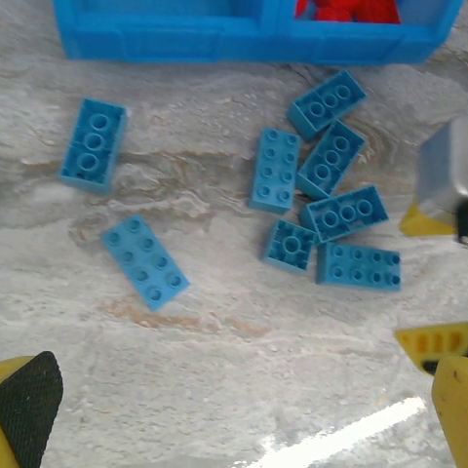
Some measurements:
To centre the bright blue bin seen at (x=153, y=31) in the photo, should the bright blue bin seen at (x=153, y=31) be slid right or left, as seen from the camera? right
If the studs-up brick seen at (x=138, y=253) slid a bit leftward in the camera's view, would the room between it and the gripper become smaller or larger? larger
